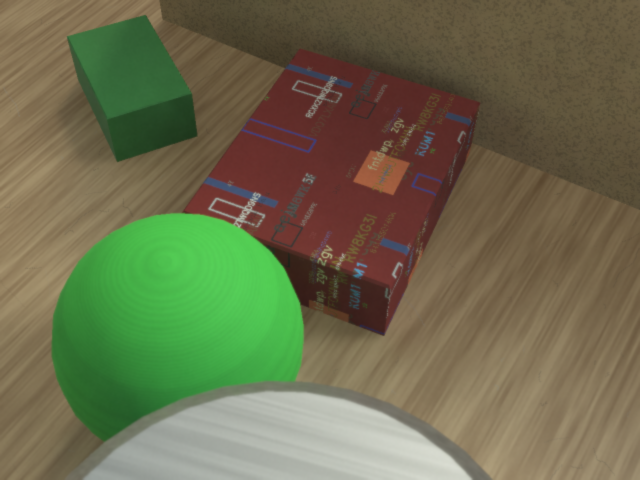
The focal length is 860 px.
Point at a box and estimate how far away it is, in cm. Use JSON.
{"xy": [343, 181], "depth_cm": 26.6}
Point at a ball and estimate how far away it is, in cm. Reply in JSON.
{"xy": [171, 319], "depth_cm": 19.2}
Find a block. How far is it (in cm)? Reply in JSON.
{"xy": [133, 87], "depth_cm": 29.8}
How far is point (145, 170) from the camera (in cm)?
30.3
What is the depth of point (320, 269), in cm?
24.9
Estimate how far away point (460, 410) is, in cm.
24.7
